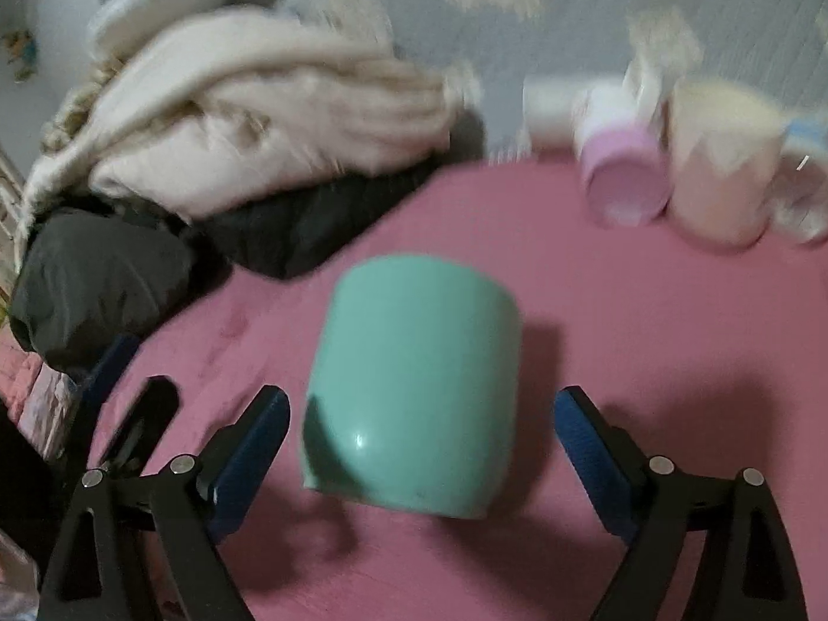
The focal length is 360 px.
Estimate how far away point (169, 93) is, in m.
0.284
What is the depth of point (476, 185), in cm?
34.6
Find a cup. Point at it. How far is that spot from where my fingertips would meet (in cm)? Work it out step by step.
Where the fingertips would meet: at (425, 389), depth ~ 12.9 cm
Cup: at (416, 386), depth ~ 11.4 cm
Forward = object depth - fingertip depth = 11.4 - 12.9 = -1.5 cm
Right of the fingertips ~ -0.3 cm
Down from the fingertips ~ -0.5 cm
Straight-line distance = sqrt(forward**2 + right**2 + down**2) = sqrt((-1.5)**2 + (-0.3)**2 + (-0.5)**2) = 1.6 cm
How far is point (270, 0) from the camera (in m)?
0.529
